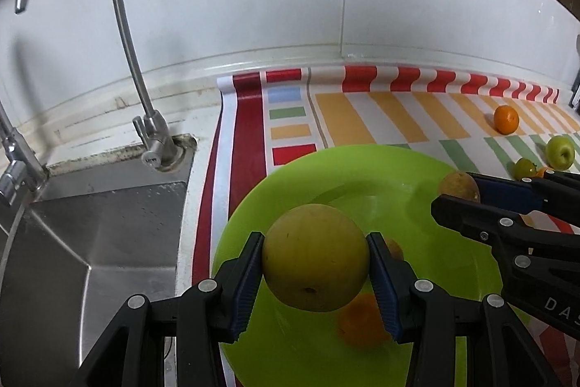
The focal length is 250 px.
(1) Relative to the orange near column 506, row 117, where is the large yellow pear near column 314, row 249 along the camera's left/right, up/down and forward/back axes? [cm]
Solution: left 25.6; down 10.4; back 16.6
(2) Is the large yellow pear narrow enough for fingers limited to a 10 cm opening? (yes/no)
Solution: Yes
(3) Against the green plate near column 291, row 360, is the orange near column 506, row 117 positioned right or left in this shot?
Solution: right
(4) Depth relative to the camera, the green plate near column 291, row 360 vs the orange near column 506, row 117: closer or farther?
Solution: closer
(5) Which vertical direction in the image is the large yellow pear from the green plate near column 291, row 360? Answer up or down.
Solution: up
